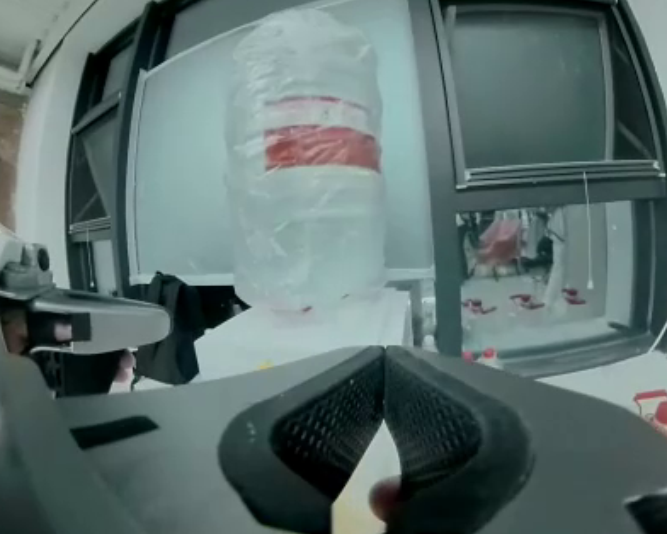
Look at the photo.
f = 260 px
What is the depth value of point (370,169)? 35.6 centimetres
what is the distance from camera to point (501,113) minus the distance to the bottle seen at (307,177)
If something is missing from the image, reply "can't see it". 42.5 centimetres
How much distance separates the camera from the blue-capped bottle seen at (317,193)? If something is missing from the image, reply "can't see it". can't see it
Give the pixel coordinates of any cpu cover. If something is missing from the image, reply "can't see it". can't see it
